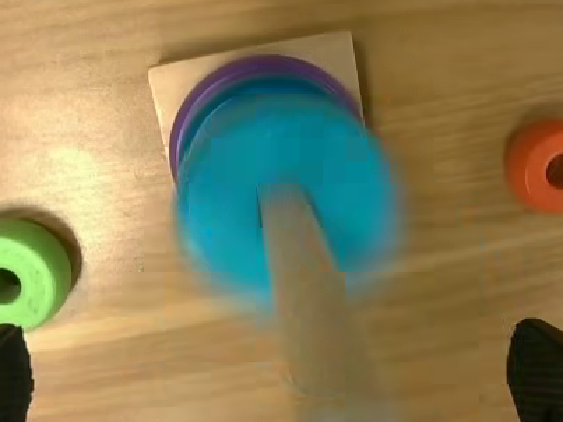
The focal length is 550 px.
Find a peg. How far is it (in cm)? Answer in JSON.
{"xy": [338, 386], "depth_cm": 7.5}
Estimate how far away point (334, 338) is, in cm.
8.6
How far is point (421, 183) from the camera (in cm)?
25.8
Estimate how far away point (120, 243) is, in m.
0.258
